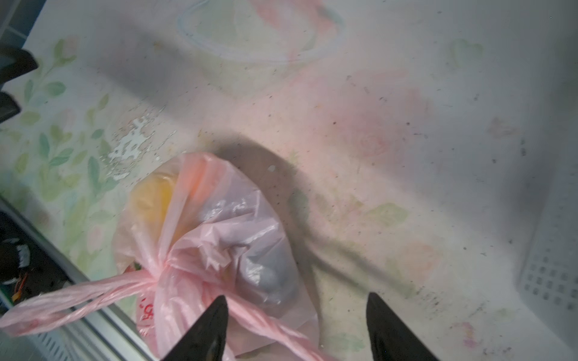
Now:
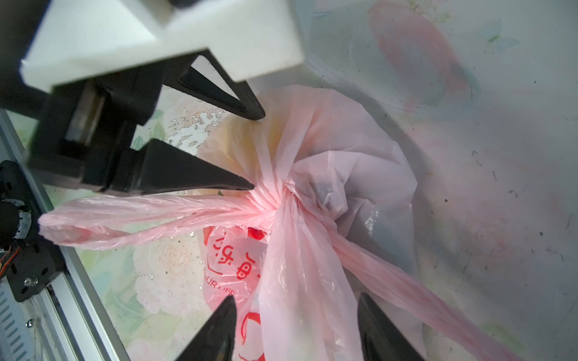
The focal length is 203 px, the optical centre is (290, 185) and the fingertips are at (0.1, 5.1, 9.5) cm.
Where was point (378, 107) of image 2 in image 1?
[267, 66]
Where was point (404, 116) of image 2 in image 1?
[290, 66]
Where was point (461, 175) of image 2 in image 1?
[342, 99]
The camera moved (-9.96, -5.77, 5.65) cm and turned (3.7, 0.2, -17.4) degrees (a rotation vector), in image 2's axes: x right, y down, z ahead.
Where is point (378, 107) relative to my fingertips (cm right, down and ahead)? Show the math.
Match in image 1: (267, 66)
Lens distortion: small
Without the rotation = (267, 66) rotated by (-3.7, -0.2, 17.4) degrees = (301, 81)
Disparity in x = 301 - 378 = -77 px
Pixels from centre = 301 - 290 = 11 px
Depth = (focal length * move right - pixels from centre * move ahead) / disparity = (203 * (-9.96) - 11 * 5.65) / (-77) = (-2021.88 - 62.15) / (-77) = -2084.03 / (-77) = 27.1 cm
Right of the camera ~ 11.7 cm
Down from the camera ~ -9.7 cm
Offset = (right, down, depth) - fingertips = (11.7, -9.7, 27.1) - (0.1, 5.1, 9.5) = (11.6, -14.8, 17.6) cm
If I closed now, would that point be between the fingertips? no
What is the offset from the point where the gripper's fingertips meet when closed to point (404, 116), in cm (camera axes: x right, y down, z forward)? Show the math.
Match in image 1: (290, 66)
Lens distortion: small
Without the rotation = (290, 66) rotated by (-3.7, -0.2, 17.4) degrees = (322, 88)
Disparity in x = 322 - 404 = -82 px
Pixels from centre = 322 - 290 = 32 px
Depth = (focal length * move right - pixels from centre * move ahead) / disparity = (203 * (-9.96) - 32 * 5.65) / (-82) = (-2021.88 - 180.8) / (-82) = -2202.68 / (-82) = 26.9 cm
Right of the camera ~ 15.2 cm
Down from the camera ~ -8.5 cm
Offset = (right, down, depth) - fingertips = (15.2, -8.5, 26.9) - (0.1, 5.1, 9.5) = (15.1, -13.6, 17.4) cm
If I closed now, would that point be between the fingertips? no
